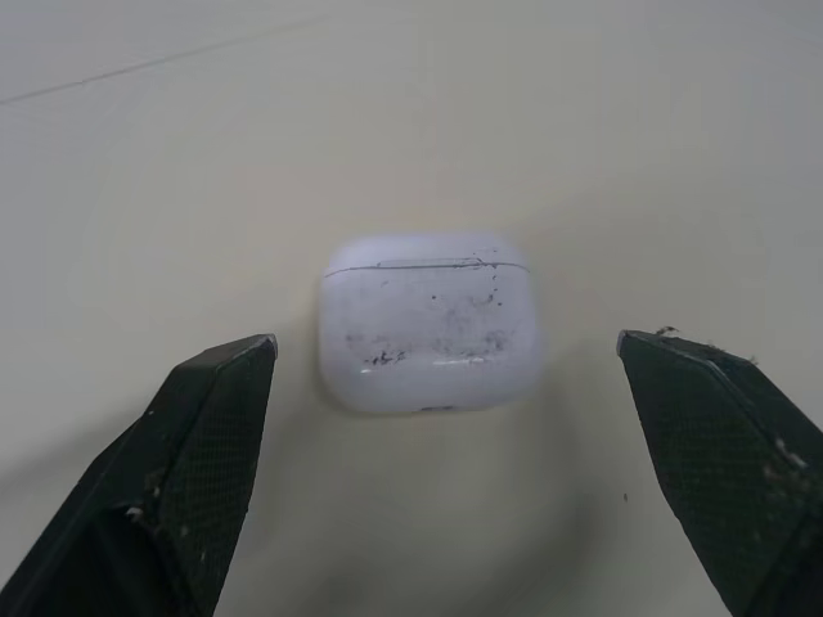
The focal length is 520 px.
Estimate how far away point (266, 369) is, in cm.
9.3
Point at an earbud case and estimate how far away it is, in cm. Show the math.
Location: (428, 323)
Edge pixels: (318, 326), (538, 318)
Span in pixels = √((538 − 318)² + (326 − 318)²) = 220 px
True span ≈ 4.6 cm
Depth = focal length × true span ÷ span in pixels = 520 × 4.6 ÷ 220 = 10.9 cm
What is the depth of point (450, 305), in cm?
10.5
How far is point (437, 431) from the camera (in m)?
0.109
